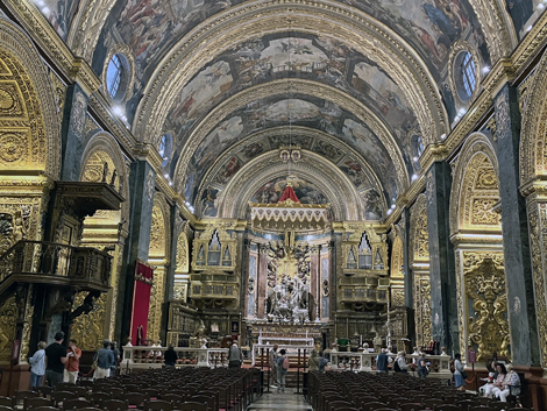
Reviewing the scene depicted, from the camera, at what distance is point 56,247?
39.1 ft

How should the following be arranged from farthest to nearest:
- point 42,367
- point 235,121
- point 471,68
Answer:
point 235,121, point 471,68, point 42,367

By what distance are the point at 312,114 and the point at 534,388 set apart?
1875cm

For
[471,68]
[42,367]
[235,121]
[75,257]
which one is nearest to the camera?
[42,367]

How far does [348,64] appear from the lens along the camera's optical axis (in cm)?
2234

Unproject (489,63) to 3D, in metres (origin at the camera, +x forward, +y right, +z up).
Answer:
(14.69, 5.87, 3.86)

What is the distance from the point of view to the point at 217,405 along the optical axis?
7505 millimetres

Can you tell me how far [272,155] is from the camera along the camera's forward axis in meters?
30.7

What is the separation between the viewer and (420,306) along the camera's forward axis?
21.9 meters

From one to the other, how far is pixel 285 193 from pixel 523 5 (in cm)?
1494

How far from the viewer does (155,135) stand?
20.2 meters

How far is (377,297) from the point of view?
28057mm

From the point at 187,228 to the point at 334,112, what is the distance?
974cm

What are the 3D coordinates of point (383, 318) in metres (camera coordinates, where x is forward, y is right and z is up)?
(28.02, 5.70, -5.86)

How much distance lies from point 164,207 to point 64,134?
9.87 m

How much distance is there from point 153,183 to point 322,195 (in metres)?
13.4

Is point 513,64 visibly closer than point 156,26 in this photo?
Yes

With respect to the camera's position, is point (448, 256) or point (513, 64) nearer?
point (513, 64)

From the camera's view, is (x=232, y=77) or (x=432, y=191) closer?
(x=432, y=191)

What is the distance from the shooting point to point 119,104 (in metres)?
17.4

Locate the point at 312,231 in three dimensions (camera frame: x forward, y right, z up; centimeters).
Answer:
(2965, 214, -141)

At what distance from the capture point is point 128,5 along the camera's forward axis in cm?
1552

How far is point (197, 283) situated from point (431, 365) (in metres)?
14.9
